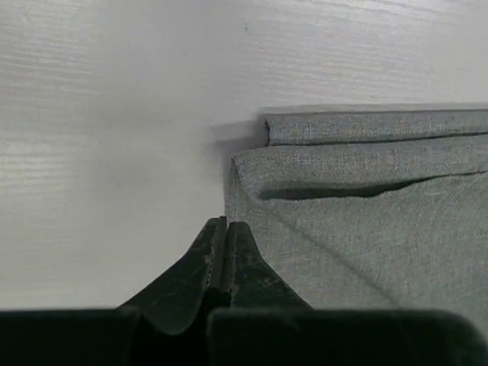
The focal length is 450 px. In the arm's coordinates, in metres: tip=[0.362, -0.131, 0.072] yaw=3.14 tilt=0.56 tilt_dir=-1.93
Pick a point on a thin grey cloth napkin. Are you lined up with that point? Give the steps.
Thin grey cloth napkin: at (469, 213)
Where the gripper would land: (204, 167)
Error right in the picture: about 0.145 m
Error up in the picture: about -0.038 m
Picture right, in the arm's axes = (cos(yaw), sin(yaw)) = (cos(3.14), sin(3.14)) = (-1.000, 0.002)
Picture up, in the arm's axes = (-sin(yaw), cos(yaw)) = (-0.002, -1.000)
Move = error right * picture right + error up * picture up = 0.145 * (-1.000, 0.002) + (-0.038) * (-0.002, -1.000) = (-0.145, 0.038) m
Target = tip + move = (0.362, -0.131) + (-0.145, 0.038) = (0.217, -0.093) m
Distance to move = sqrt((-0.145)^2 + 0.038^2) = 0.150 m
Lined up (within 0.02 m)? 0.150 >= 0.02, so no
